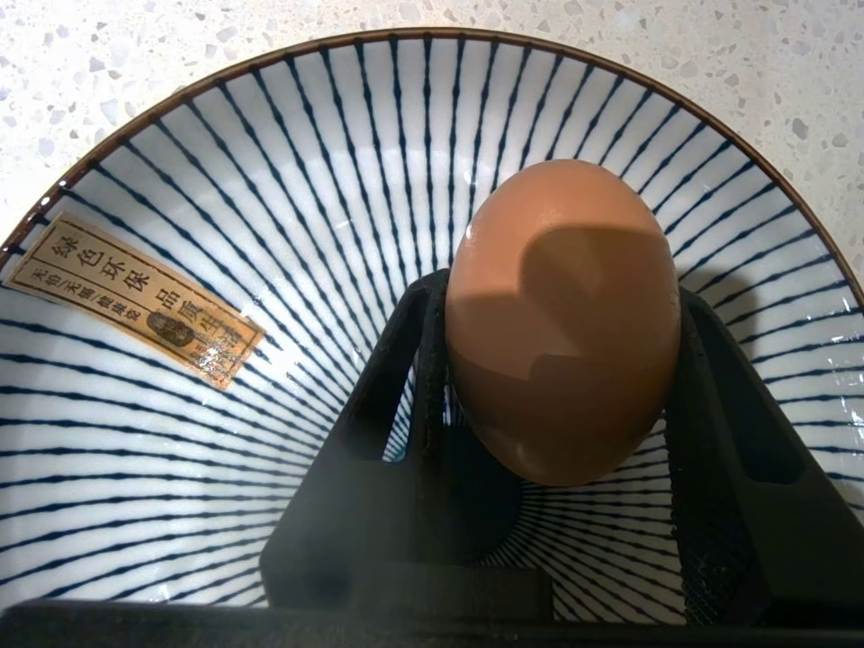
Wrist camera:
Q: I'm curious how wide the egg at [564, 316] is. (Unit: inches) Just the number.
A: 1.6
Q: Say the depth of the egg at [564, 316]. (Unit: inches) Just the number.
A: 3.5
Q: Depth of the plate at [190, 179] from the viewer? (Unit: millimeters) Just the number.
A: 109
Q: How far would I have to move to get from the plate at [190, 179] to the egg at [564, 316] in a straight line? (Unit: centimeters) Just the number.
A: 7.5
